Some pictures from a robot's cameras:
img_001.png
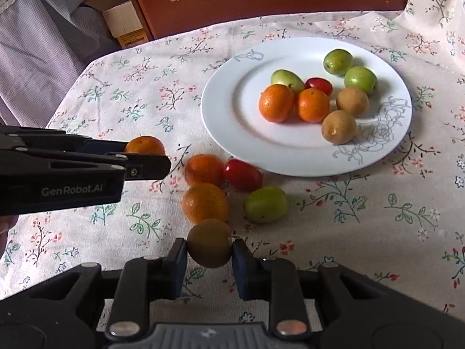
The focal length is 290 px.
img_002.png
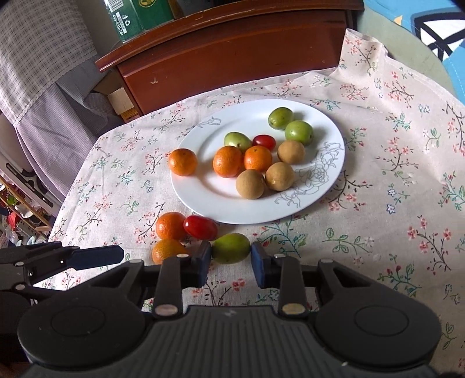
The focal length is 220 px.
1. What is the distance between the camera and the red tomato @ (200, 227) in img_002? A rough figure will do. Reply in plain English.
By my estimate, the red tomato @ (200, 227) in img_002 is 7 inches from the camera.
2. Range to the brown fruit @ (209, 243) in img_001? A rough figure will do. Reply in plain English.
In camera coordinates, the brown fruit @ (209, 243) in img_001 has a depth of 5 inches.
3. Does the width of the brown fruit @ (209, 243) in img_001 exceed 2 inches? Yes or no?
no
